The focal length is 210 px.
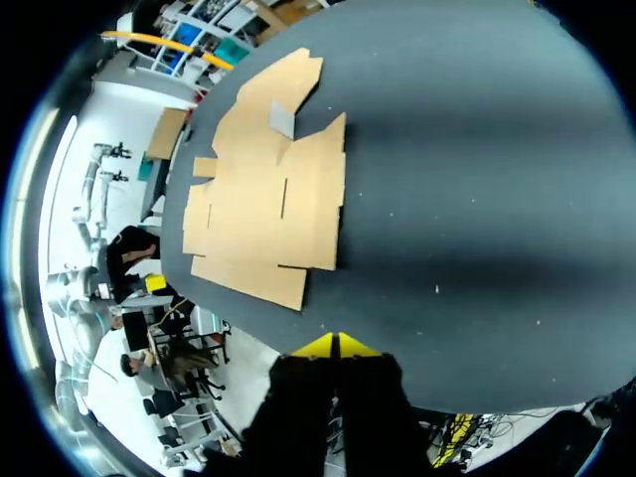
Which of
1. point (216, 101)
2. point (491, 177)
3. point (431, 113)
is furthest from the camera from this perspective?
point (216, 101)

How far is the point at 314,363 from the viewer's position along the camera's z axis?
0.075m

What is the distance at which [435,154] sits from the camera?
5.17 inches

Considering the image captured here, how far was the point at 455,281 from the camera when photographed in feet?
0.406

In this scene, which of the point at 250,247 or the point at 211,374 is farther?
the point at 211,374

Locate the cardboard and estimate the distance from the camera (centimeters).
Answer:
[268, 188], 22.4 centimeters

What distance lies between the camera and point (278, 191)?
0.214 meters

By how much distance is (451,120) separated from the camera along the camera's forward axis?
0.122 meters

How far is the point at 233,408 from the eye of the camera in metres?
1.777

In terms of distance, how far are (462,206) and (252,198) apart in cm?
22.6

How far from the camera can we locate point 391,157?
150 mm

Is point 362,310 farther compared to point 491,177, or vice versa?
point 362,310

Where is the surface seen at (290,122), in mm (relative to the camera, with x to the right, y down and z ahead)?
(-49, -154, 204)

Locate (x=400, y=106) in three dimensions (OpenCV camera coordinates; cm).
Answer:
(6.1, -13.2, 14.4)

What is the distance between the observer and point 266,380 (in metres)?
1.381

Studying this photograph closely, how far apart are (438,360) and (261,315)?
189 mm

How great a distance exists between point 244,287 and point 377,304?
166mm

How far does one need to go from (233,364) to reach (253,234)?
1.996 m
